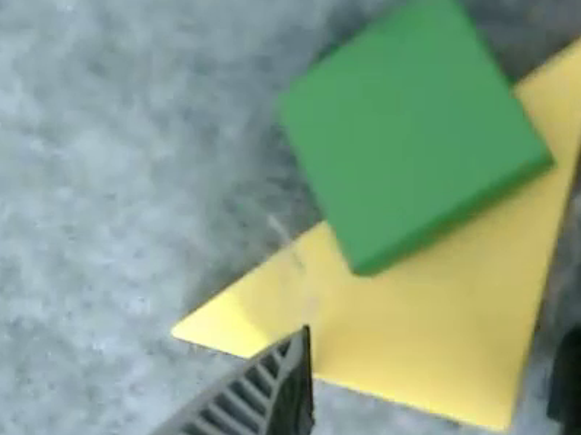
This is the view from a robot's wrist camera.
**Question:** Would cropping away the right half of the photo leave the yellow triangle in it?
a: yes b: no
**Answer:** b

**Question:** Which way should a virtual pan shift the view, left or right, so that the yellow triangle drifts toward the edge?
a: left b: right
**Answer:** a

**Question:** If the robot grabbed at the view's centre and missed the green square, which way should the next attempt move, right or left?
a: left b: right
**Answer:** b

